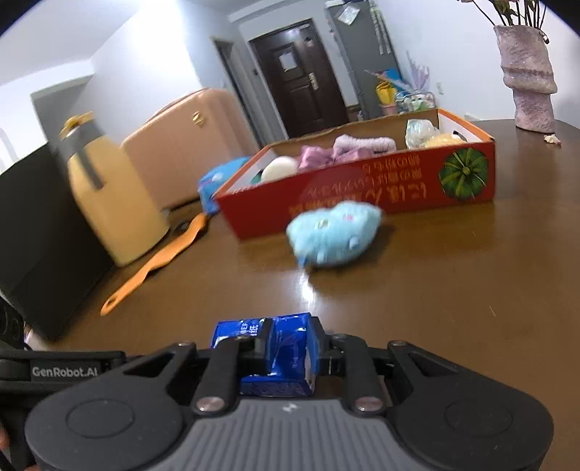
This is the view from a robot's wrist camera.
Estimate the distance from the camera to the red box at pixel (363, 192). Give it in m. Format: JSON
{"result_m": 0.27}

Would you say point (129, 249) sits under 0.19 metres away from the camera? Format: JSON
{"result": false}

the depth at point (293, 69)? Give it in m. Format: JSON
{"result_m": 3.79}

